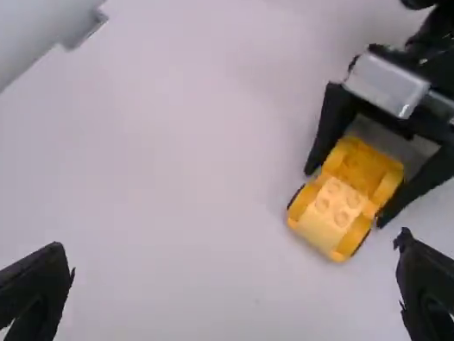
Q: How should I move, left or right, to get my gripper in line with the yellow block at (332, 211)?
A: right
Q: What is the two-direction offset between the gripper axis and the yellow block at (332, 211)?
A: 7 cm right, 8 cm down
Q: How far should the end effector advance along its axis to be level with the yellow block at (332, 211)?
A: 13 cm
